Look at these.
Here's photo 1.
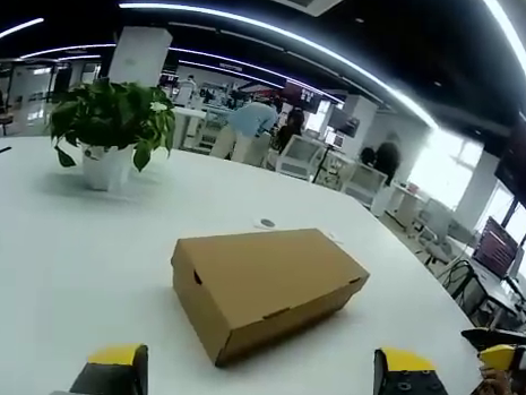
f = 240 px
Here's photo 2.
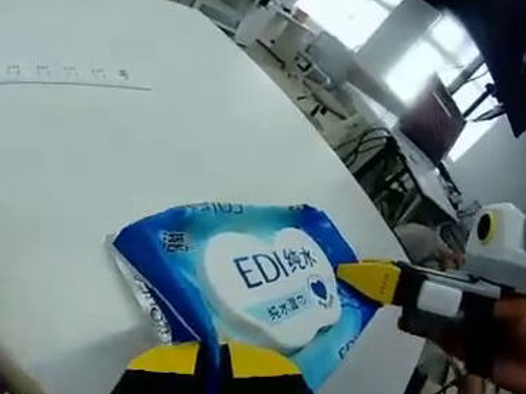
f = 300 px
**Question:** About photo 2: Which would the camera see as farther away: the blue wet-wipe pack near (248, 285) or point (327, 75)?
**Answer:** It would be point (327, 75).

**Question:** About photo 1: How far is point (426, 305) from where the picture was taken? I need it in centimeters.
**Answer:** Point (426, 305) sits about 52 centimetres away.

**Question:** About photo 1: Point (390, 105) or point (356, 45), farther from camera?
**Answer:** Looks like point (390, 105).

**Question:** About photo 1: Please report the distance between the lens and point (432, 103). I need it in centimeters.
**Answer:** That's 368 centimetres.

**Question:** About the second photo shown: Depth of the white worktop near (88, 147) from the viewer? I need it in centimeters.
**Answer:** Depth: 27 centimetres.

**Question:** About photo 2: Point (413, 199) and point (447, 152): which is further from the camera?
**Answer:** I think point (413, 199).

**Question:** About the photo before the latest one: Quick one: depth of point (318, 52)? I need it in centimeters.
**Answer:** It's about 406 centimetres away.

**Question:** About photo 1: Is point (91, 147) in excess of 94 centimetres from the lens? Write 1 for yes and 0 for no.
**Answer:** 0

